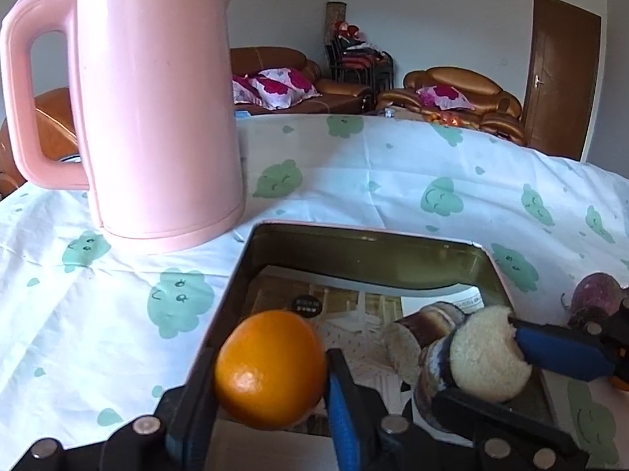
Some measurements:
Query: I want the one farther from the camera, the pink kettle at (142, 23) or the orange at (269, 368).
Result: The pink kettle, I'd say.
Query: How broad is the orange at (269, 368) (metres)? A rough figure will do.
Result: Around 0.03 m across.
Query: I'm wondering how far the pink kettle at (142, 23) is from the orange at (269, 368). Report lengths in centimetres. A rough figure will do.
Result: Best guess: 22 cm.
